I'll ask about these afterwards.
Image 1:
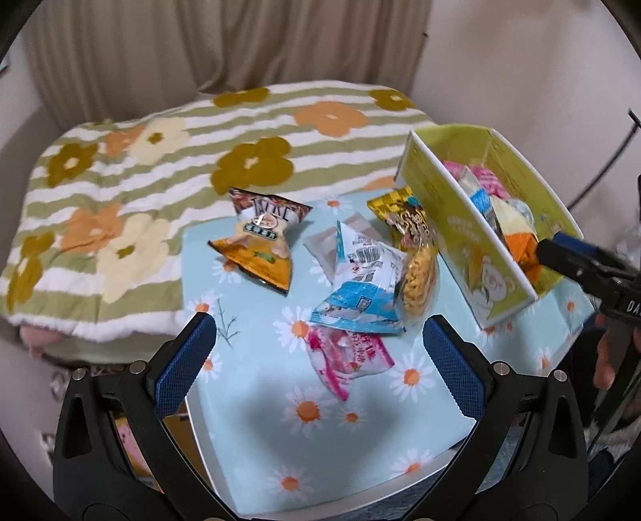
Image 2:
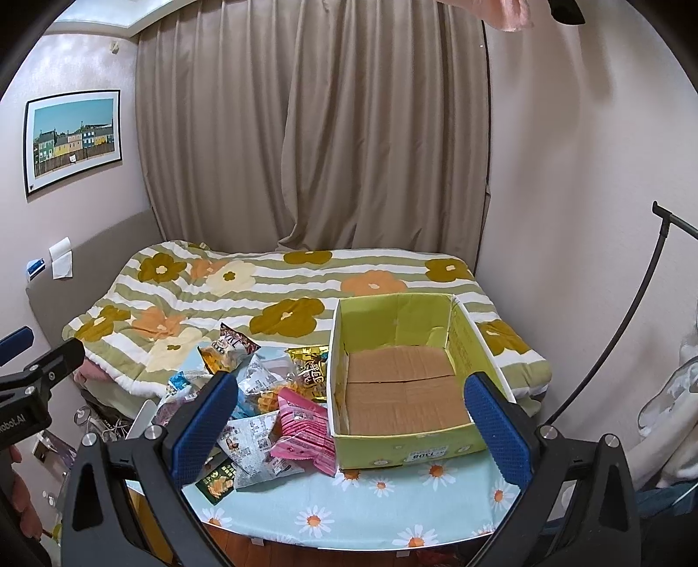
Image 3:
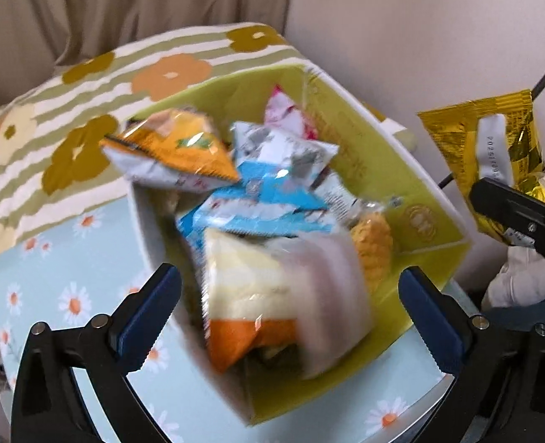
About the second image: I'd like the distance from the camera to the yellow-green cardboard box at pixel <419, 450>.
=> 0.303 m.
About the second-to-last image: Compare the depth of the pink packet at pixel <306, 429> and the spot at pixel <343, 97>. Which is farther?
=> The spot at pixel <343, 97>.
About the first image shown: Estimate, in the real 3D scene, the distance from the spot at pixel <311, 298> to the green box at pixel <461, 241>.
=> 0.221 m.
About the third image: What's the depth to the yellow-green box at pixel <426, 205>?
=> 0.229 m.
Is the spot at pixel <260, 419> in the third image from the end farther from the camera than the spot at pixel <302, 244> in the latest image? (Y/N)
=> Y.
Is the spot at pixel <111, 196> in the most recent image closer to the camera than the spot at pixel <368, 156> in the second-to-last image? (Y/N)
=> Y.
